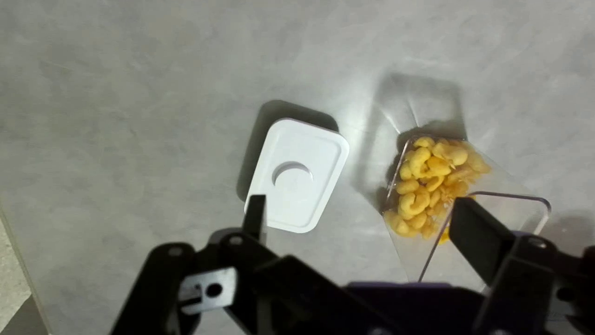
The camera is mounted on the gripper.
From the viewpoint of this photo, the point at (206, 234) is 52.7 cm away.
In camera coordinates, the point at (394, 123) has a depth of 44.5 cm.
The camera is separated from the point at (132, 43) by 38.5 cm.
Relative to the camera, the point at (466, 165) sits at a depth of 41.6 cm.
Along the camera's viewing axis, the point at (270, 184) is 45.3 cm out.
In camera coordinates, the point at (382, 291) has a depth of 9.4 cm.
